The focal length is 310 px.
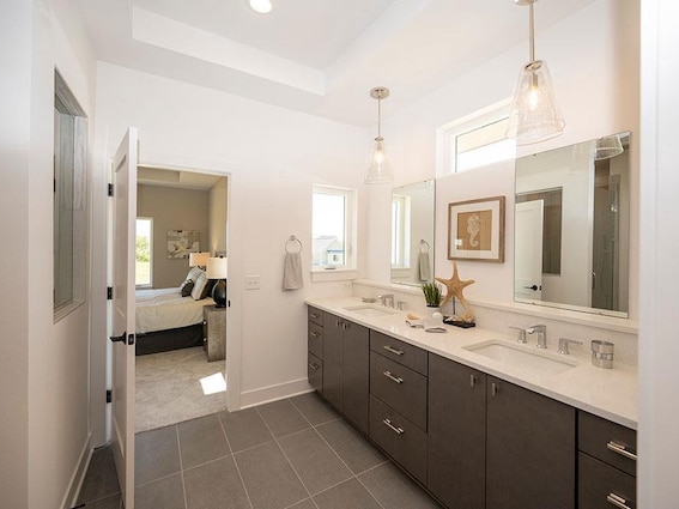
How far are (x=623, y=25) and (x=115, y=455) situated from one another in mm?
3743

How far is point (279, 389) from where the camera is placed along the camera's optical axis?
2920 mm

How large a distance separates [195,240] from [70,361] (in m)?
5.86

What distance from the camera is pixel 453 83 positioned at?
7.85ft

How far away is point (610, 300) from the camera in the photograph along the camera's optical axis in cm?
154

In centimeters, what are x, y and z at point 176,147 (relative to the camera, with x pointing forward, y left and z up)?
(246, 128, 84)

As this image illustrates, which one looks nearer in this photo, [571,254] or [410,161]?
[571,254]

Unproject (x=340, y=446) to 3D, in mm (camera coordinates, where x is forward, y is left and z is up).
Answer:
(2209, -13, -1374)

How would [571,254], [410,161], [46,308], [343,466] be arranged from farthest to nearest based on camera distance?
[410,161], [343,466], [571,254], [46,308]

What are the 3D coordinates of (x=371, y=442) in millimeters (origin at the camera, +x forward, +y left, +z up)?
(2196, -235, -1344)

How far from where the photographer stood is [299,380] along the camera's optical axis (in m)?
3.03

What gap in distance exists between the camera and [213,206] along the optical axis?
6.93 m

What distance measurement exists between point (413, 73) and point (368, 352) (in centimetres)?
208

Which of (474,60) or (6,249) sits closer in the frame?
(6,249)

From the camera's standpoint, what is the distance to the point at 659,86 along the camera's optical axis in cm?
73

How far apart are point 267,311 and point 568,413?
232 centimetres

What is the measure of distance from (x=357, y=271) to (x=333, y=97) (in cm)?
170

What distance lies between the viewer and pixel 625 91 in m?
1.49

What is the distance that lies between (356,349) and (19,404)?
1.73 meters

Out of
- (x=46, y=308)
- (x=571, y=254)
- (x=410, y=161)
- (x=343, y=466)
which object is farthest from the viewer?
(x=410, y=161)

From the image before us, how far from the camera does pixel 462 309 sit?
221 centimetres

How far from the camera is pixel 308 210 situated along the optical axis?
3051 millimetres

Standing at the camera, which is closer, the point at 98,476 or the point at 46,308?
the point at 46,308
